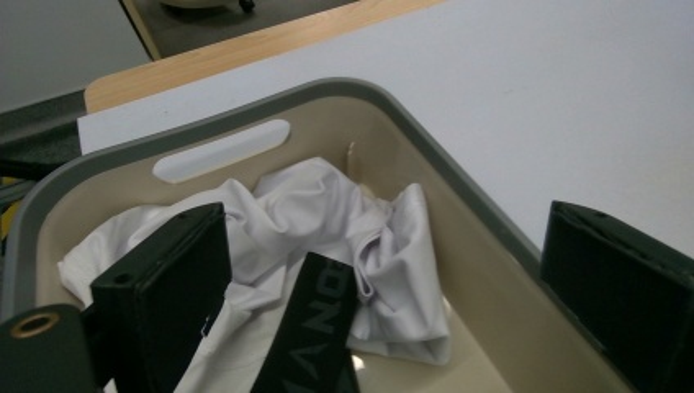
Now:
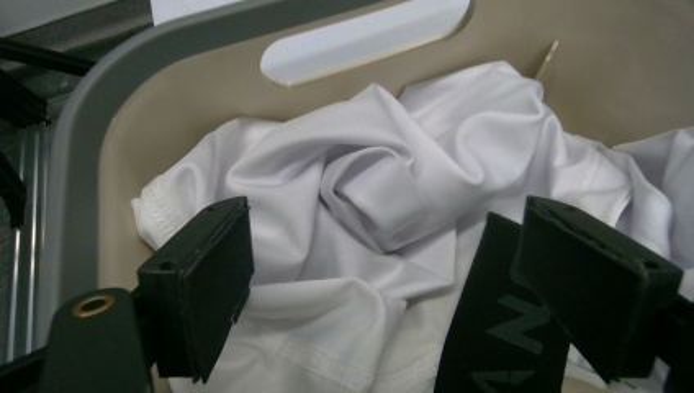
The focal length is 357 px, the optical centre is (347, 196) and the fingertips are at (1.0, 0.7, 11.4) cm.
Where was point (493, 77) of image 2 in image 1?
[308, 168]
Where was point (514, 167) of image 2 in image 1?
[313, 221]
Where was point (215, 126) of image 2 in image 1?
[122, 213]
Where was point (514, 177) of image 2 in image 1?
[314, 227]
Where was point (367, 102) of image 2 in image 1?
[223, 189]
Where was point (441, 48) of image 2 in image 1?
[277, 152]
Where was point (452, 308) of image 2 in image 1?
[281, 314]
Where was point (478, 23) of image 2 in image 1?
[298, 136]
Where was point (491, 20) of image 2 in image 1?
[306, 134]
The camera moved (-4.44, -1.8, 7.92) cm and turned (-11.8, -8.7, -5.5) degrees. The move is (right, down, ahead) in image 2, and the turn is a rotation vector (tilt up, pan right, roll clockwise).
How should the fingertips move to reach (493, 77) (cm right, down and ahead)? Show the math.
Same point in image 1: (308, 168)
Lens distortion: small
Corrected for the turn = (308, 168) rotated by (11.8, 8.7, 5.5) degrees = (369, 91)
Parallax in x = 369 − 493 = -124 px
Pixels from centre = 369 − 347 = 22 px
Depth = (focal length × move right − pixels from centre × move ahead) / parallax = (357 × (-4.44) − 22 × 7.92) / (-124) = (-1585.08 − 174.24) / (-124) = -1759.32 / (-124) = 14.2 cm
Right of the camera = (x − centre x) × depth / focal length = (493 − 347) × 14.2 / 357 = 5.8 cm
Down from the camera = (y − centre y) × depth / focal length = (77 − 196) × 14.2 / 357 = -4.7 cm
From the fingertips = (right, down, depth) − fingertips = (5.8, -4.7, 14.2) − (1.0, 0.7, 11.4) = (4.8, -5.4, 2.8) cm
Between the fingers? no
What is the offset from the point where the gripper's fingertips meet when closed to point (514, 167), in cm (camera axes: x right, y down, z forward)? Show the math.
Same point in image 1: (313, 221)
Lens distortion: small
Corrected for the turn = (313, 221) rotated by (11.8, 8.7, 5.5) degrees = (369, 146)
Parallax in x = 369 − 514 = -145 px
Pixels from centre = 369 − 347 = 22 px
Depth = (focal length × move right − pixels from centre × move ahead) / parallax = (357 × (-4.44) − 22 × 7.92) / (-145) = (-1585.08 − 174.24) / (-145) = -1759.32 / (-145) = 12.1 cm
Right of the camera = (x − centre x) × depth / focal length = (514 − 347) × 12.1 / 357 = 5.7 cm
Down from the camera = (y − centre y) × depth / focal length = (167 − 196) × 12.1 / 357 = -1.0 cm
From the fingertips = (right, down, depth) − fingertips = (5.7, -1.0, 12.1) − (1.0, 0.7, 11.4) = (4.7, -1.7, 0.7) cm
Between the fingers? maybe
